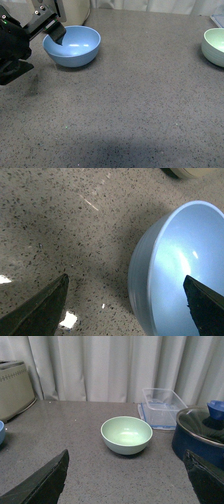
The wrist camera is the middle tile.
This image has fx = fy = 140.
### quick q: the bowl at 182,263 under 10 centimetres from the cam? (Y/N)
N.

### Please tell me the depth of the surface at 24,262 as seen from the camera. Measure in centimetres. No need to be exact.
Around 10 centimetres.

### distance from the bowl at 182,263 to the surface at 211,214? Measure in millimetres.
Around 70 millimetres.

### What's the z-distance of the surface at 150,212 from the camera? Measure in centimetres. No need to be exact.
Around 17 centimetres.

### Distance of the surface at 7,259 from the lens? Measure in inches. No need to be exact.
Around 4 inches.

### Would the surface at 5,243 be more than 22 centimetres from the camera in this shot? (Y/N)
N.

